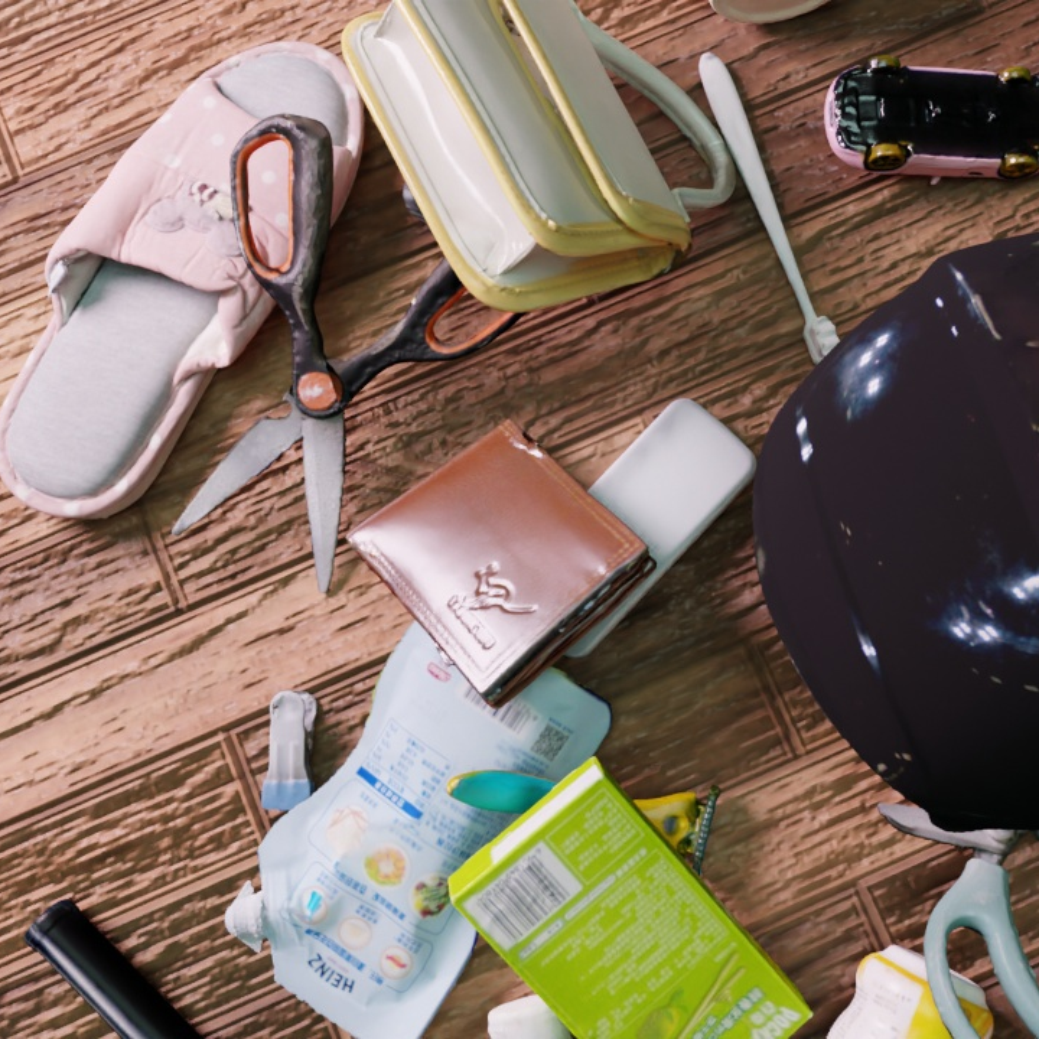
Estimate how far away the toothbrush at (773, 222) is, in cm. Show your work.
Edges: (706, 51), (828, 353)
Physical size parallel to the image plane: about 16.5 cm
Size in the image = sqrt((828 - 706)^2 + (353 - 51)^2) = 326 px
Focal length: about 1320 px
Distance = focal length * physical size / size in the image = 1320 * 16.5 / 326 = 66.8 cm
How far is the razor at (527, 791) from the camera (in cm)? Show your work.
Edges: (449, 781), (707, 845)
Physical size parallel to the image plane: about 12.1 cm
Size in the image = sqrt((707 - 449)^2 + (845 - 781)^2) = 266 px
Distance = focal length * physical size / size in the image = 1320 * 12.1 / 266 = 60.0 cm
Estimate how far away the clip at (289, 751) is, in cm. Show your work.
Edges: (293, 691), (284, 811)
Physical size parallel to the image plane: about 5.8 cm
Size in the image = sqrt((293 - 284)^2 + (811 - 691)^2) = 120 px
Distance = focal length * physical size / size in the image = 1320 * 5.8 / 120 = 63.8 cm
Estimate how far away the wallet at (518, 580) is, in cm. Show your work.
Edges: (432, 472), (575, 641)
Physical size parallel to the image plane: about 10.3 cm
Size in the image = sqrt((575 - 432)^2 + (641 - 472)^2) = 221 px
Distance = focal length * physical size / size in the image = 1320 * 10.3 / 221 = 61.5 cm
